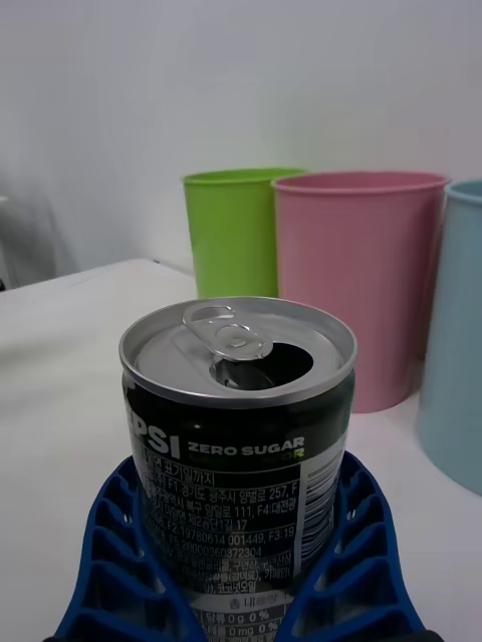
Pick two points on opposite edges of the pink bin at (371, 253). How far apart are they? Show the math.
Real size ≈ 26.5 cm
Opposite edges: (360, 172), (360, 411)
Size in pixels = 411 - 172 = 239 px
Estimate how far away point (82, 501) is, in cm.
32.4
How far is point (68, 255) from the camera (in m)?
1.41
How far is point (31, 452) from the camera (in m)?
0.38
